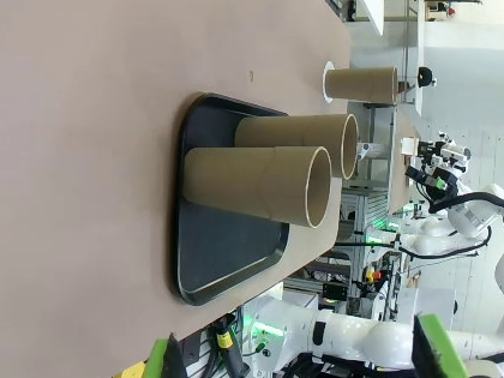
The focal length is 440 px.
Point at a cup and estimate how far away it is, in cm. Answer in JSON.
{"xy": [281, 184], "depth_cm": 42.7}
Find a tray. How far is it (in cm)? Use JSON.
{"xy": [220, 249], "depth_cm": 58.8}
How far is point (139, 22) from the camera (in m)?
0.395
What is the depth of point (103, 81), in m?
0.361
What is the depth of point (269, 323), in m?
1.010
